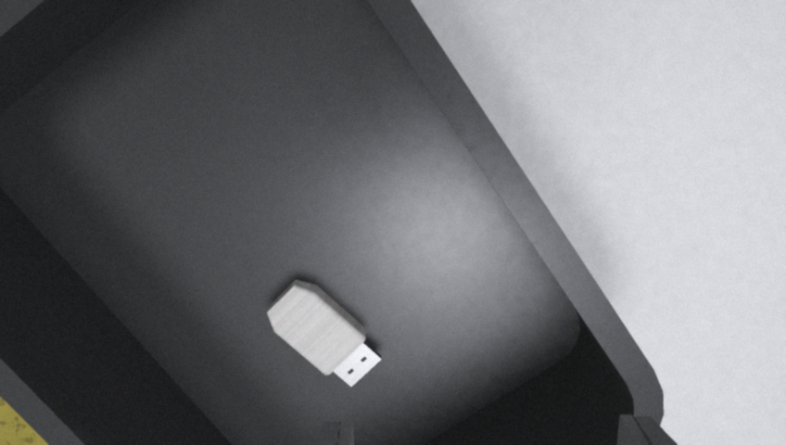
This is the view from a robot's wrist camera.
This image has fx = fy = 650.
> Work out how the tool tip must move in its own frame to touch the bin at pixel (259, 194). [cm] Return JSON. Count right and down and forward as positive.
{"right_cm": -5.6, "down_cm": -0.7, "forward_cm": 11.3}
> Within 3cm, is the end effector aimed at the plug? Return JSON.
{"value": false}
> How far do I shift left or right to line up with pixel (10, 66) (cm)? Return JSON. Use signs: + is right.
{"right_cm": -11.0}
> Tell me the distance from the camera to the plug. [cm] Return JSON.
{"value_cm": 20.5}
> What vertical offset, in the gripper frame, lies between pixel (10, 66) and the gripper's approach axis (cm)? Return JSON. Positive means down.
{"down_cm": -4.8}
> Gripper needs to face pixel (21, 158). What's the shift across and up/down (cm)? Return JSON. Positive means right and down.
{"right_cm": -12.8, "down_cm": -1.9}
